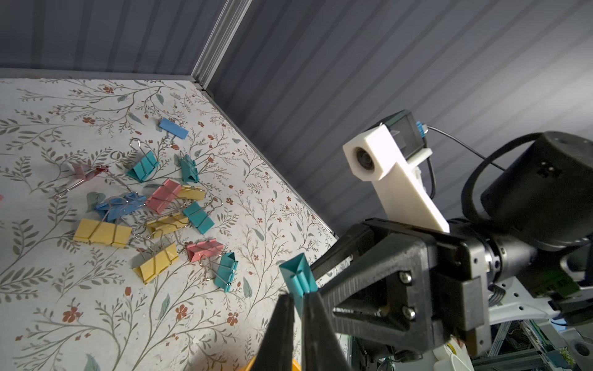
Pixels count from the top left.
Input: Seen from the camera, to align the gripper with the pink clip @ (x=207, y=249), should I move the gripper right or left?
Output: Left
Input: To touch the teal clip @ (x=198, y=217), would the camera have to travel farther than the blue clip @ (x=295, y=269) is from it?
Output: Yes
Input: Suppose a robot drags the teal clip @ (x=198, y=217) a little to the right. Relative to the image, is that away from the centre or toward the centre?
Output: Toward the centre
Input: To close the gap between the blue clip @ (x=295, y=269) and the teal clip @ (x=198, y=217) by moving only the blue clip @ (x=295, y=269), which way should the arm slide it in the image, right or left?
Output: Left
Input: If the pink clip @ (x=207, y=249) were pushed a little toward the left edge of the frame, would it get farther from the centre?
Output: Yes
